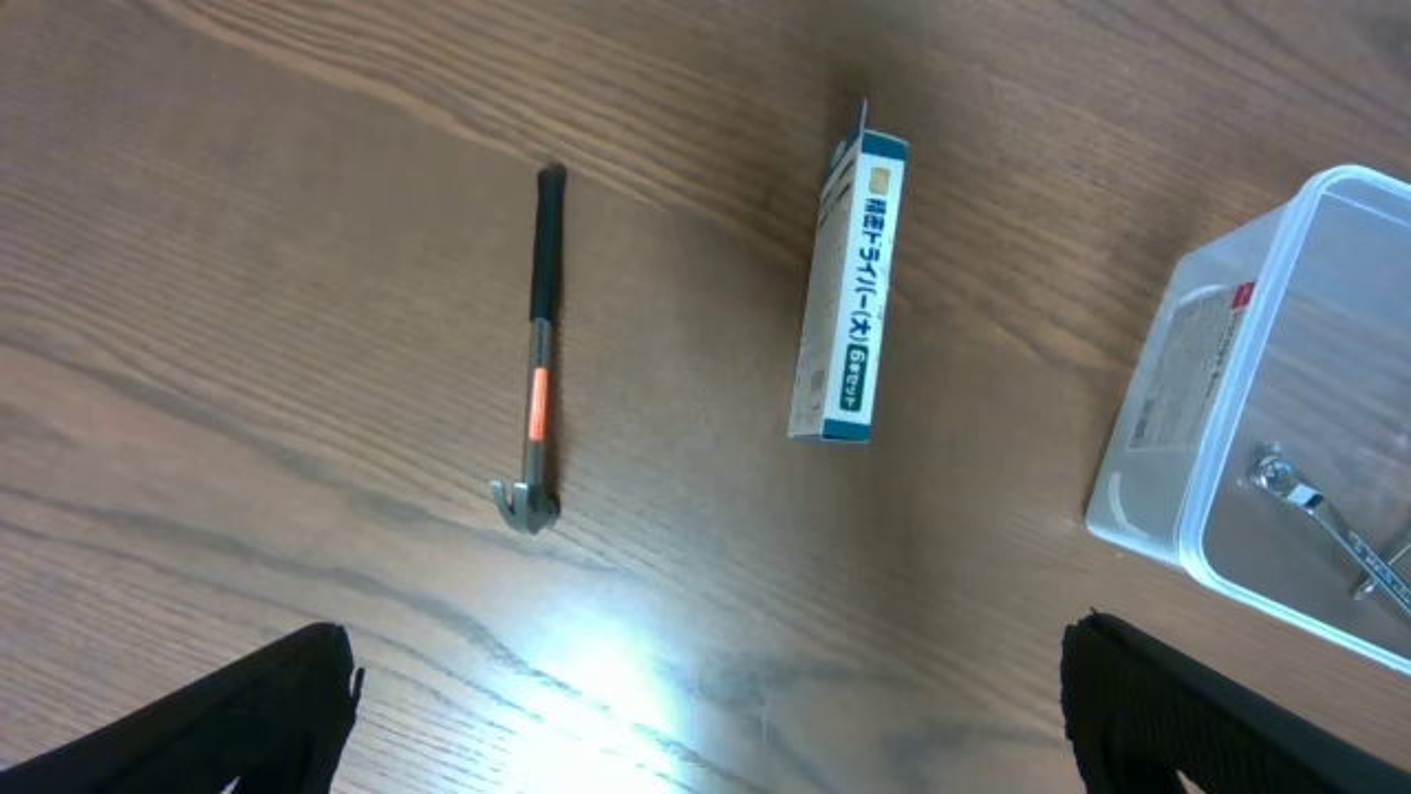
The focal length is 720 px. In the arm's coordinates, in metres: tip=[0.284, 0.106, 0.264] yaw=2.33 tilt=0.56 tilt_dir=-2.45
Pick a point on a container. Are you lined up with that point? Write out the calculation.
Container: pixel (1310, 360)
Spot straight below the gripper: (685, 518)
Error right in the picture ≈ 0.339 m
Error up in the picture ≈ 0.087 m
Picture right, in the arm's axes = (cos(yaw), sin(yaw)) = (cos(2.33), sin(2.33)) = (-0.688, 0.725)
Picture up, in the arm's axes = (-sin(yaw), cos(yaw)) = (-0.725, -0.688)
Move = error right × picture right + error up × picture up = 0.339 × (-0.688, 0.725) + 0.087 × (-0.725, -0.688) = (-0.296, 0.186) m
Target = tip + move = (0.284, 0.106) + (-0.296, 0.186) = (-0.012, 0.292) m
Distance to move = √((-0.296)² + 0.186²) = 0.350 m
Lined up (within 0.02 m)? 0.350 ≥ 0.02, so no
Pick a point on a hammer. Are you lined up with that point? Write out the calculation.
Hammer: pixel (525, 503)
Spot straight below the gripper: (685, 518)
Error right in the picture ≈ -0.072 m
Error up in the picture ≈ 0.008 m
Picture right, in the arm's axes = (cos(yaw), sin(yaw)) = (cos(2.33), sin(2.33)) = (-0.688, 0.725)
Picture up, in the arm's axes = (-sin(yaw), cos(yaw)) = (-0.725, -0.688)
Move = error right × picture right + error up × picture up = -0.072 × (-0.688, 0.725) + 0.008 × (-0.725, -0.688) = (0.044, -0.058) m
Target = tip + move = (0.284, 0.106) + (0.044, -0.058) = (0.328, 0.048) m
Distance to move = √(0.044² + (-0.058)²) = 0.073 m
Lined up (within 0.02 m)? 0.073 ≥ 0.02, so no
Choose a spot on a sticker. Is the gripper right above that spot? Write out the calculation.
Sticker: pixel (1187, 376)
Spot straight below the gripper: (685, 518)
Error right in the picture ≈ 0.234 m
Error up in the picture ≈ 0.071 m
Picture right, in the arm's axes = (cos(yaw), sin(yaw)) = (cos(2.33), sin(2.33)) = (-0.688, 0.725)
Picture up, in the arm's axes = (-sin(yaw), cos(yaw)) = (-0.725, -0.688)
Move = error right × picture right + error up × picture up = 0.234 × (-0.688, 0.725) + 0.071 × (-0.725, -0.688) = (-0.212, 0.121) m
Target = tip + move = (0.284, 0.106) + (-0.212, 0.121) = (0.072, 0.227) m
Distance to move = √((-0.212)² + 0.121²) = 0.244 m
Lined up (within 0.02 m)? 0.244 ≥ 0.02, so no
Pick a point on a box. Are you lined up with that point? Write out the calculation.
Box: pixel (860, 206)
Spot straight below the gripper: (685, 518)
Error right in the picture ≈ 0.072 m
Error up in the picture ≈ 0.137 m
Picture right, in the arm's axes = (cos(yaw), sin(yaw)) = (cos(2.33), sin(2.33)) = (-0.688, 0.725)
Picture up, in the arm's axes = (-sin(yaw), cos(yaw)) = (-0.725, -0.688)
Move = error right × picture right + error up × picture up = 0.072 × (-0.688, 0.725) + 0.137 × (-0.725, -0.688) = (-0.149, -0.042) m
Target = tip + move = (0.284, 0.106) + (-0.149, -0.042) = (0.135, 0.064) m
Distance to move = √((-0.149)² + (-0.042)²) = 0.155 m
Lined up (within 0.02 m)? 0.155 ≥ 0.02, so no
